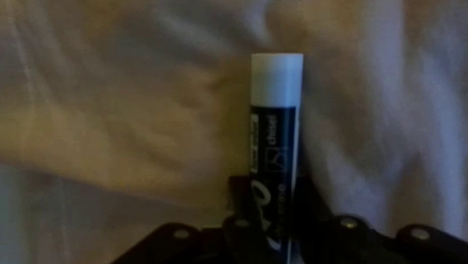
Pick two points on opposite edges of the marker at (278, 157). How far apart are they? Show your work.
Actual size: about 1.7 cm
Edge pixels: (250, 156), (298, 158)
Size in the image = sqrt((298 - 250)^2 + (158 - 156)^2) = 48 px
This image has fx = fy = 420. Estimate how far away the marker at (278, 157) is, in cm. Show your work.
Depth = focal length * actual size / size in the image = 420 * 1.7 / 48 = 14.9 cm
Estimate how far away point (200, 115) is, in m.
0.17
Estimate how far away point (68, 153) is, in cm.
19.3
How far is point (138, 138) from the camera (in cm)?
18.4
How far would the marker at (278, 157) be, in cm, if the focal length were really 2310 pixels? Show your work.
Depth = focal length * actual size / size in the image = 2310 * 1.7 / 48 = 81.8 cm
